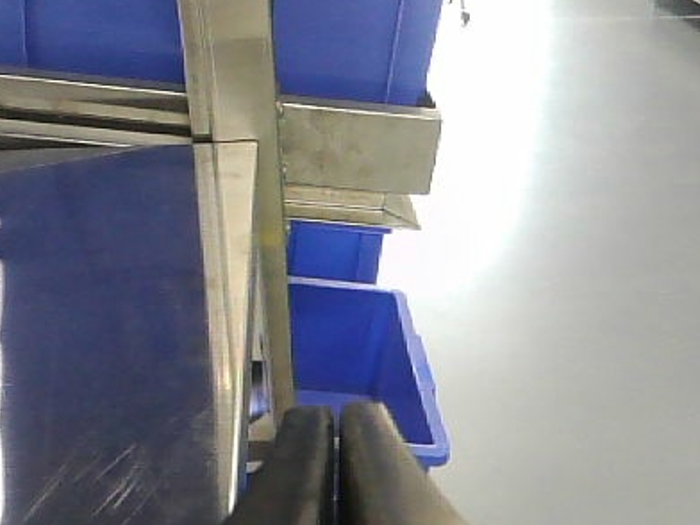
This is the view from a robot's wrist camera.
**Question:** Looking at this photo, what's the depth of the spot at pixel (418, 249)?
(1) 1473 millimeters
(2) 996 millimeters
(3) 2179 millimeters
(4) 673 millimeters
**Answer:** (3) 2179 millimeters

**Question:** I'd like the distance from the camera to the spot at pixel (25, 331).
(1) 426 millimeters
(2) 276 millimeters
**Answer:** (1) 426 millimeters

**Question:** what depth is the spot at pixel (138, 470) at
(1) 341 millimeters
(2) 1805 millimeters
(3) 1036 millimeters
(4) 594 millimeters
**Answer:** (1) 341 millimeters

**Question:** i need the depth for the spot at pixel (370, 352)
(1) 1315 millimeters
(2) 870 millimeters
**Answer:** (1) 1315 millimeters

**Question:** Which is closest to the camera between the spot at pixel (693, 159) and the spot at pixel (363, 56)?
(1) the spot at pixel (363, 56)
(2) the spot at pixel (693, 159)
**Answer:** (1) the spot at pixel (363, 56)

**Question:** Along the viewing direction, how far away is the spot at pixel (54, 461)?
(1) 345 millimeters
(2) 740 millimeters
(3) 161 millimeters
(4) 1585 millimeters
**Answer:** (1) 345 millimeters

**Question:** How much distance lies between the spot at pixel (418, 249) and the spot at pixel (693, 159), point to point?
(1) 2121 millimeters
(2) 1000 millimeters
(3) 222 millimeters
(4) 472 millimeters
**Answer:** (2) 1000 millimeters

